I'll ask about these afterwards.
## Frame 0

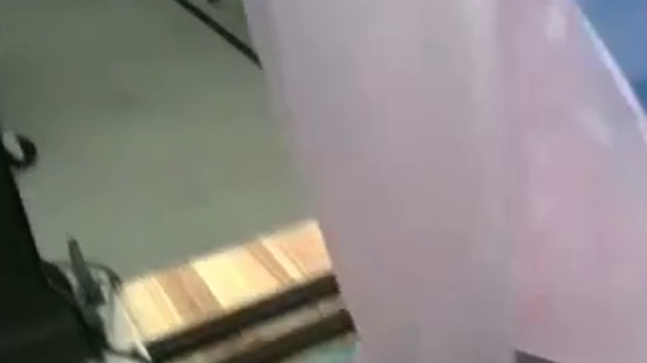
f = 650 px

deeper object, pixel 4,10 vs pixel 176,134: Pixel 4,10
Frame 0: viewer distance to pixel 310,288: 27 in
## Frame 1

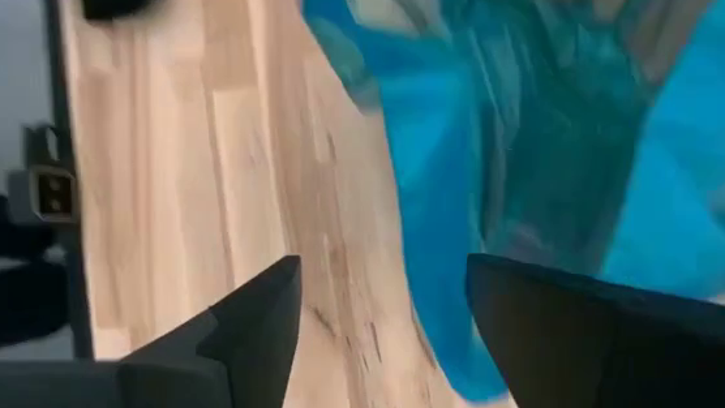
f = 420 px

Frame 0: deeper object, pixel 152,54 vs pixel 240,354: Pixel 152,54
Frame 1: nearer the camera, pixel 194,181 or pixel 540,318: Pixel 540,318
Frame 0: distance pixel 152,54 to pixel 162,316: 107 in
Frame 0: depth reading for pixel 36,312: 18 in
